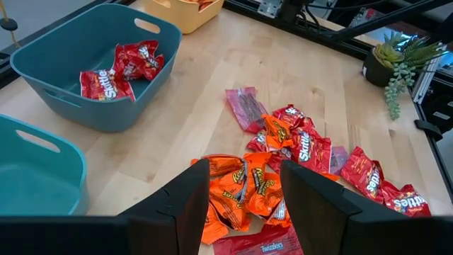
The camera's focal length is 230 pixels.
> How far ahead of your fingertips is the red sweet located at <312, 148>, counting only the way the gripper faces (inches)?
9.1 inches
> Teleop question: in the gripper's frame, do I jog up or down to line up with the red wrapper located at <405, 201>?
down
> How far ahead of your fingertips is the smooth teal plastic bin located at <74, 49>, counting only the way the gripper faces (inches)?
10.3 inches
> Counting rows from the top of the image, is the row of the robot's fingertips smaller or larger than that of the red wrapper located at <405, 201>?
smaller
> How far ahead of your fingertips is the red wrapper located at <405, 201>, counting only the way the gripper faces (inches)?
7.4 inches
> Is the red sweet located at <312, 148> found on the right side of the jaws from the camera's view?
yep
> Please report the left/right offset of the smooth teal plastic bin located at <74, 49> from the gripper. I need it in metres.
0.241 metres to the left
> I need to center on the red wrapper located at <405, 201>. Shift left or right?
right
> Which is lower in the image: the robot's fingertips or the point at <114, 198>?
the point at <114, 198>
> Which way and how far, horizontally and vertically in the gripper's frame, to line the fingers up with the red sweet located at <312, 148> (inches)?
4.7 inches to the right, then 3.7 inches down
